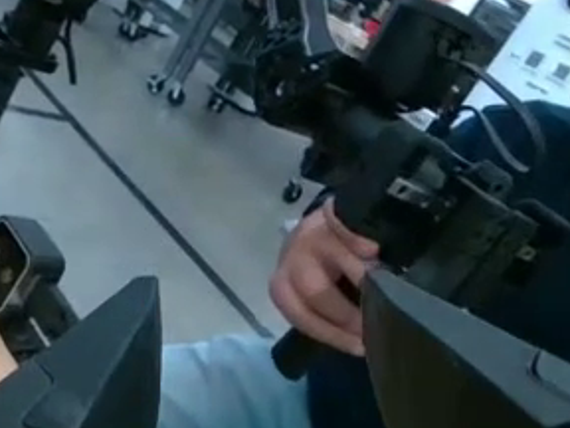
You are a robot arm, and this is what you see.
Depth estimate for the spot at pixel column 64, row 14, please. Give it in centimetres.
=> 75.0
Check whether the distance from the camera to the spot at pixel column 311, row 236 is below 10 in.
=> No
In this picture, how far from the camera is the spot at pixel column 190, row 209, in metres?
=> 2.937
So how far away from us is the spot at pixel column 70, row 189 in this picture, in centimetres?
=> 244.0
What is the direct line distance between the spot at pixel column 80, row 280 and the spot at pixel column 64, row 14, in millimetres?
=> 1349
